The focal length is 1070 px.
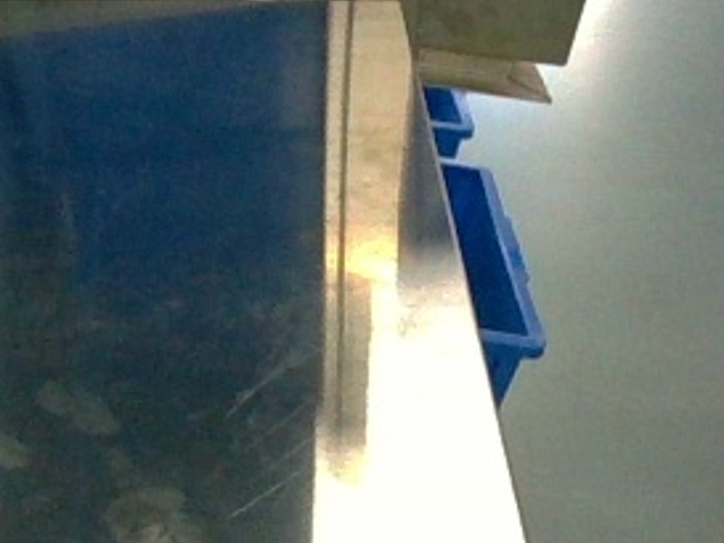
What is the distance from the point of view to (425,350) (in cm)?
43.4

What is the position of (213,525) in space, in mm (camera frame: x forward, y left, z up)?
(356, 49, -83)

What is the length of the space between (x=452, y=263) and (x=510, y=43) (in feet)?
1.256

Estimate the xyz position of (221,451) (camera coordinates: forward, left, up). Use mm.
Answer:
(383, 51, -64)

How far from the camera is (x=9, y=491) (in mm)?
361

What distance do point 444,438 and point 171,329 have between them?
0.121 metres

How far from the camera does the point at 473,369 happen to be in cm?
42.6

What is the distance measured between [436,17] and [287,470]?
1.669 feet

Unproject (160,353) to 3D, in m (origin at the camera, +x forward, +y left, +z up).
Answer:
(0.425, 0.081, -0.033)

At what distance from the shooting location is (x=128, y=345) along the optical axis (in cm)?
42.7

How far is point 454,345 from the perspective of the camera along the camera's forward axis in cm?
43.8

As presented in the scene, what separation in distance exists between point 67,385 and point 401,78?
12.40 inches

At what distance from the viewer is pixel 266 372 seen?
42.0 centimetres

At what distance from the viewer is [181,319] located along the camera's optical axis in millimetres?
444

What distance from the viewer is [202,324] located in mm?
441

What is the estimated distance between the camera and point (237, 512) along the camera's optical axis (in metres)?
0.362
